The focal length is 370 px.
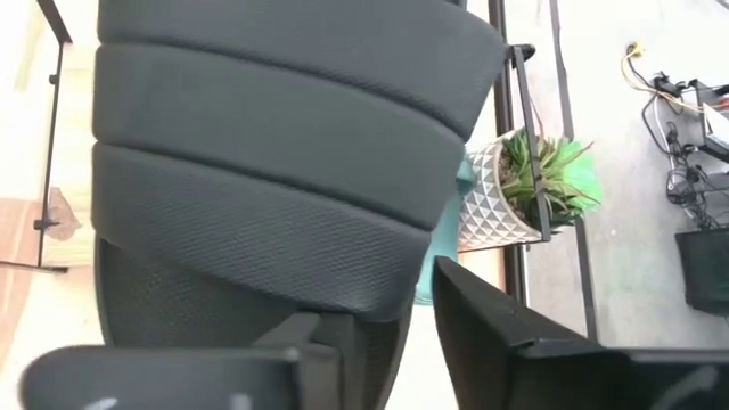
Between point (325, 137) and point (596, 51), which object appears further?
point (596, 51)

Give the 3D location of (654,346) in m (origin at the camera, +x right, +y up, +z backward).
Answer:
(1.611, -0.778, -2.047)

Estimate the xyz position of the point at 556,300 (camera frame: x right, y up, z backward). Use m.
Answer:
(0.926, -0.450, -1.790)

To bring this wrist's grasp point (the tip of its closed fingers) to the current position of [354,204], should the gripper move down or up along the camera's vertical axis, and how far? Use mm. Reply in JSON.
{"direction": "up", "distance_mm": 19}

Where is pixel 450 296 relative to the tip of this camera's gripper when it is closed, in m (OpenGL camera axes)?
(0.009, -0.002, 0.023)

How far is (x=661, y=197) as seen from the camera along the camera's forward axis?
2418 millimetres

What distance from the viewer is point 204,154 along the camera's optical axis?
8.4cm

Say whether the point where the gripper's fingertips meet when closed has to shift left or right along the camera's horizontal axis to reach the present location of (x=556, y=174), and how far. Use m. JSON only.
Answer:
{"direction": "right", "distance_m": 0.191}

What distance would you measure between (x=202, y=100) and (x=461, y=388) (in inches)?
3.40

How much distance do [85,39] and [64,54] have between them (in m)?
0.061

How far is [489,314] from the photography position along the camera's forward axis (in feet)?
0.230

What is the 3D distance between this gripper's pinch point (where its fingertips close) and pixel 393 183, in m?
0.036

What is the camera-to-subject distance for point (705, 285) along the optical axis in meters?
2.218

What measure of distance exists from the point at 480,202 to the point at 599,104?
244.5 cm

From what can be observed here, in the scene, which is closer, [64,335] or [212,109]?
[212,109]

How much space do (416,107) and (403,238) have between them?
30 millimetres

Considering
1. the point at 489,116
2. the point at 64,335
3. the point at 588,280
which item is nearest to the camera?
the point at 64,335

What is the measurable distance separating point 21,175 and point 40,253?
9.0 cm

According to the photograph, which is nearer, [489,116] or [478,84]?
[478,84]

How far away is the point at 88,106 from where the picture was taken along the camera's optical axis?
32.1cm

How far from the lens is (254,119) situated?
8.2 cm

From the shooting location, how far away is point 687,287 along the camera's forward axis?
229.0 centimetres

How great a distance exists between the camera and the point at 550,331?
0.207 ft

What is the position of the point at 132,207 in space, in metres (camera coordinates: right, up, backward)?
(-0.056, 0.000, -0.088)

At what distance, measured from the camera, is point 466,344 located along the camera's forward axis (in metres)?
0.078

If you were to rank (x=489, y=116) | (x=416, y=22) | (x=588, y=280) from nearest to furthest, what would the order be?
(x=416, y=22) → (x=489, y=116) → (x=588, y=280)

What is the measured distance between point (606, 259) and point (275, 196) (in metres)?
2.380
